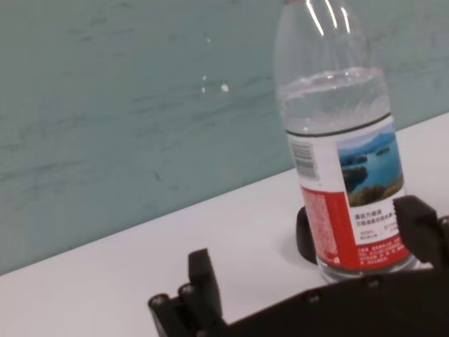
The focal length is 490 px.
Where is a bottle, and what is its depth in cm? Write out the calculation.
Position in the image: (330, 88)
Edges: (285, 126), (389, 102)
Size in the image = √((389 − 285)² + (126 − 102)²) = 107 px
Real size ≈ 6.0 cm
Depth = focal length × real size / size in the image = 490 × 6.0 / 107 = 27.5 cm
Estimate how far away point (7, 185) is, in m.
0.523
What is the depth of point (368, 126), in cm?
27.8
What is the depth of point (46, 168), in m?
0.533
